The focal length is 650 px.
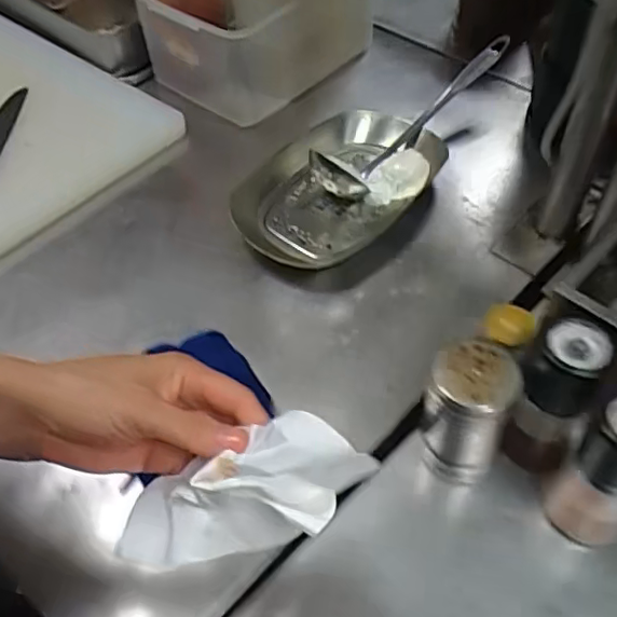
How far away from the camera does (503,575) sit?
478 mm

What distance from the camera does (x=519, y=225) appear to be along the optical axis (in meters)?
0.661

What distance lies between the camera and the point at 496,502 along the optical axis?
0.512 metres

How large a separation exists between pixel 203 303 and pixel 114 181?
0.200 metres

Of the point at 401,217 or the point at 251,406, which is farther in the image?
the point at 401,217

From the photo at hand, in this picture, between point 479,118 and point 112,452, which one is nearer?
point 112,452

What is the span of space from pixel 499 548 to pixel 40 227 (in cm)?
54.1

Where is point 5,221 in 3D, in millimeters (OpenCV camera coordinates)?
(-318, -91, 688)

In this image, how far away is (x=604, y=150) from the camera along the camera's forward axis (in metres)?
0.663

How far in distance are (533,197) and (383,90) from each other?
0.888ft

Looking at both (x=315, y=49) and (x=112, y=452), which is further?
(x=315, y=49)

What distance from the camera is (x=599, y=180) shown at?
0.675m

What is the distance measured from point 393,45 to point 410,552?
26.49 inches

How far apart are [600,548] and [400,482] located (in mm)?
152

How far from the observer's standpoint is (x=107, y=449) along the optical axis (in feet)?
1.108

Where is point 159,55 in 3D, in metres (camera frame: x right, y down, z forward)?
(-0.182, -0.308, 0.798)

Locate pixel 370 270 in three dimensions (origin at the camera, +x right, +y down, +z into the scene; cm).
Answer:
(6.0, -3.7, 62.9)

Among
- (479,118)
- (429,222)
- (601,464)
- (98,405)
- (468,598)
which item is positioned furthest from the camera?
(479,118)

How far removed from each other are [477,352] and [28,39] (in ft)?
2.524

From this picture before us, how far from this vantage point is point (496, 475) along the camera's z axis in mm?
520

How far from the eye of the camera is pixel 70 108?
2.603ft

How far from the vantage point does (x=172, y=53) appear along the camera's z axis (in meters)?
0.754

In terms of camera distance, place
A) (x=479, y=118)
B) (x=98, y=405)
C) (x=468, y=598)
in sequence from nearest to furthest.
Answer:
(x=98, y=405) < (x=468, y=598) < (x=479, y=118)
